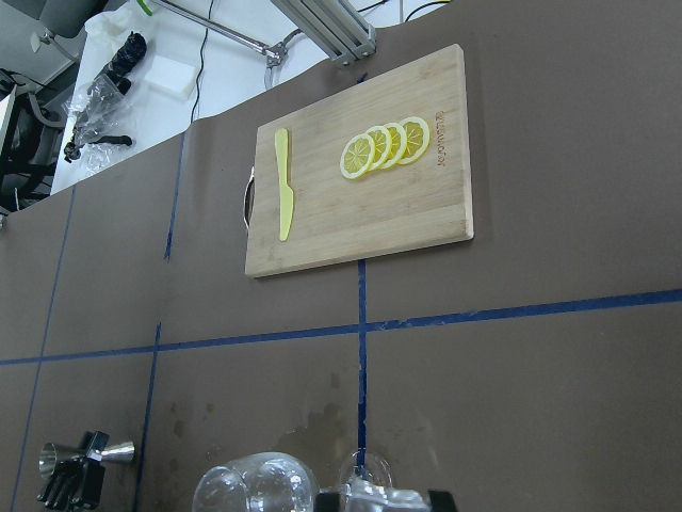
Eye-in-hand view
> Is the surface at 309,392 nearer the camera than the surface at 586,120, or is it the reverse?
the surface at 586,120
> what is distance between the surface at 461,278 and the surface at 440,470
approx. 7.5 inches
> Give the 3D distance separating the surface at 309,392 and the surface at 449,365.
approx. 7.2 inches
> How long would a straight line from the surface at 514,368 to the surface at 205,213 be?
approx. 21.7 inches
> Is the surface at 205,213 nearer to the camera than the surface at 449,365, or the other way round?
the surface at 449,365
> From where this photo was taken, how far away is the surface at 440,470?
approx. 18.7 inches
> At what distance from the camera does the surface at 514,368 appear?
approx. 18.1 inches
